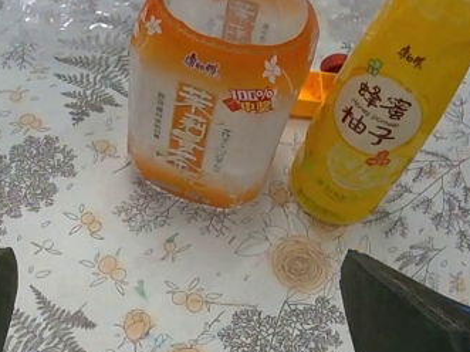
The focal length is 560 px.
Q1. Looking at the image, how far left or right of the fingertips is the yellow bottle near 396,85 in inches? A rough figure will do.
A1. The side offset from the fingertips to the yellow bottle near 396,85 works out to 4 inches right.

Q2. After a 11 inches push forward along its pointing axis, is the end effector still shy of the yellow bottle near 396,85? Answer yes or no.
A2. no

